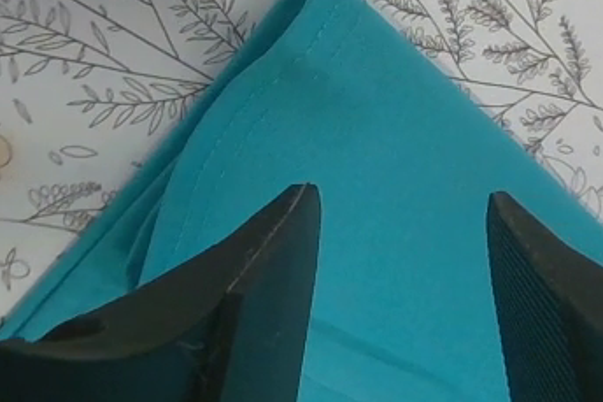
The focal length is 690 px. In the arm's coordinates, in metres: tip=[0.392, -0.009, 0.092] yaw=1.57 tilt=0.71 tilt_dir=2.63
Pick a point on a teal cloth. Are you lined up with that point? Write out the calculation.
Teal cloth: at (325, 100)
Going straight down, the gripper lands at: (310, 119)
Offset right in the picture ≈ 0.005 m
Offset up in the picture ≈ 0.006 m
Picture right, in the arm's axes = (cos(yaw), sin(yaw)) = (cos(1.57), sin(1.57)) = (0.001, 1.000)
Picture up, in the arm's axes = (-sin(yaw), cos(yaw)) = (-1.000, 0.001)
Move = offset right × picture right + offset up × picture up = 0.005 × (0.001, 1.000) + 0.006 × (-1.000, 0.001) = (-0.006, 0.005) m
Target = tip + move = (0.392, -0.009) + (-0.006, 0.005) = (0.386, -0.004) m
Length of the move = √((-0.006)² + 0.005²) = 0.008 m
Lined up (within 0.02 m)? 0.008 < 0.02, so yes
